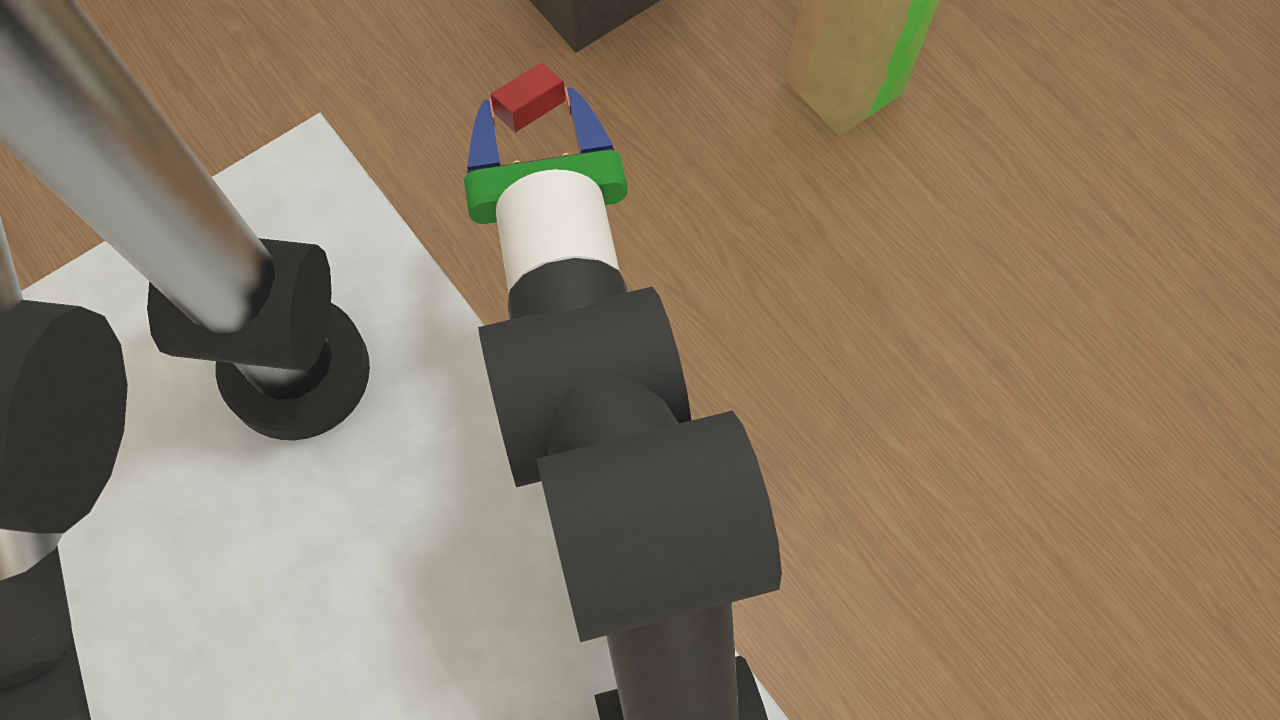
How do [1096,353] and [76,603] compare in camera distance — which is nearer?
[76,603]

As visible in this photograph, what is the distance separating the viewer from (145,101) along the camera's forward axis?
0.605 m

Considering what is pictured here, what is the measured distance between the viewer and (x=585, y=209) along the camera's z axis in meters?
0.744

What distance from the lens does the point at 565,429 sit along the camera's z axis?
25.41 inches

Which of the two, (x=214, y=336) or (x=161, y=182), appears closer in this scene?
(x=161, y=182)

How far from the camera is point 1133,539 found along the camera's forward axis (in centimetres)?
181.1

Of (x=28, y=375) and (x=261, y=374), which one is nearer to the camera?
(x=28, y=375)

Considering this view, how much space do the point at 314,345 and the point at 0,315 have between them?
0.424 m

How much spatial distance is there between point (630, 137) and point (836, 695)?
1.008 m

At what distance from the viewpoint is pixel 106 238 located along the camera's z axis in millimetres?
674

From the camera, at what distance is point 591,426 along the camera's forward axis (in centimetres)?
63.5

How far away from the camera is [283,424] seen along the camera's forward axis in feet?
3.130

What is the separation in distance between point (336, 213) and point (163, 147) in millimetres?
439

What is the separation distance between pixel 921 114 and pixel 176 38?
1.370m

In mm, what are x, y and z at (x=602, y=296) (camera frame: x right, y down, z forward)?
(-23, -39, 704)

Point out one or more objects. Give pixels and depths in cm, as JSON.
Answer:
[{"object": "block", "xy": [528, 97], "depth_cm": 82.3}]

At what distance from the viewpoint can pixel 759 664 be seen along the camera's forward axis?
173.5 centimetres

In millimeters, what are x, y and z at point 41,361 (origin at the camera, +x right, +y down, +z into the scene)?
(-232, 1, 448)
